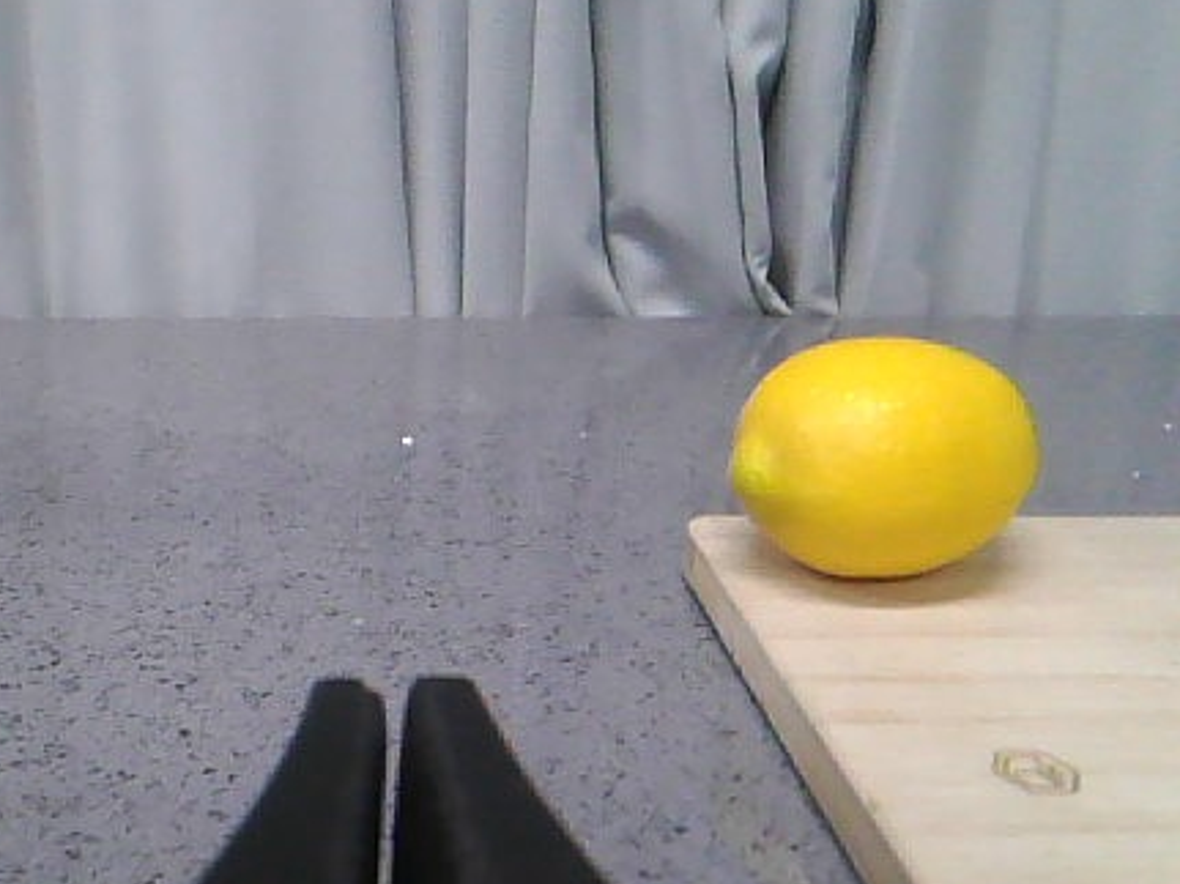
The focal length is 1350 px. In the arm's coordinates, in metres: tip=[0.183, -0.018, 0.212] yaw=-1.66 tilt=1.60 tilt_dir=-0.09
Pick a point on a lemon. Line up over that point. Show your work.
Lemon: at (882, 458)
Where the gripper would land: below the image
Gap right in the image ≈ 0.128 m
Gap up in the image ≈ 0.219 m
Image right, in the arm's axes = (cos(yaw), sin(yaw)) = (cos(-1.66), sin(-1.66)) = (-0.089, -0.996)
Image up, in the arm's axes = (-sin(yaw), cos(yaw)) = (0.996, -0.089)
Move = gap right × image right + gap up × image up = 0.128 × (-0.089, -0.996) + 0.219 × (0.996, -0.089) = (0.207, -0.147) m
Target = tip + move = (0.183, -0.018) + (0.207, -0.147) = (0.390, -0.165) m
Length of the move = √(0.207² + (-0.147)²) = 0.254 m
Lined up before moving (within 0.02 m)? 0.254 ≥ 0.02, so no
